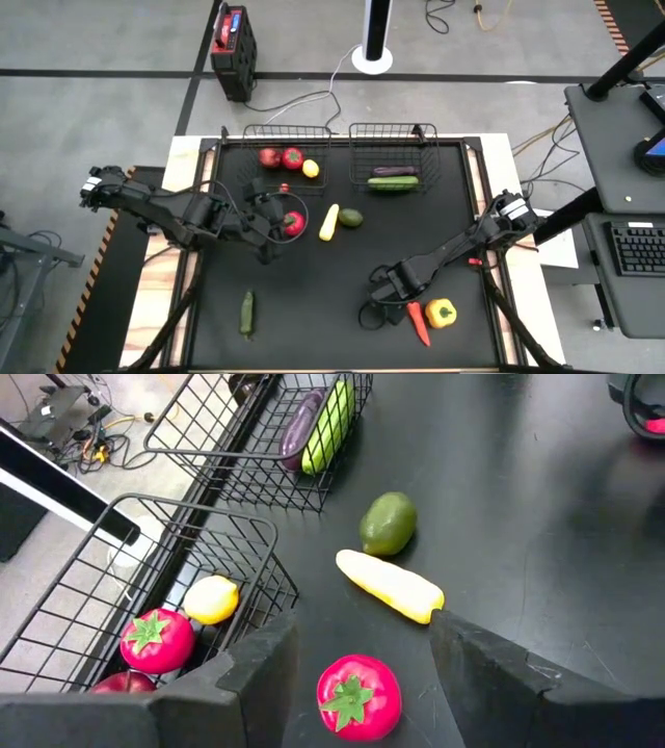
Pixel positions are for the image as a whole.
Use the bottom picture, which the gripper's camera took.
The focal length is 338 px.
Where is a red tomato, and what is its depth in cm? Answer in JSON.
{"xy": [357, 696], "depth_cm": 25.7}
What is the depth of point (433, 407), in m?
0.46
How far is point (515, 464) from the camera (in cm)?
38.0
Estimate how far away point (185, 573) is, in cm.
45.0
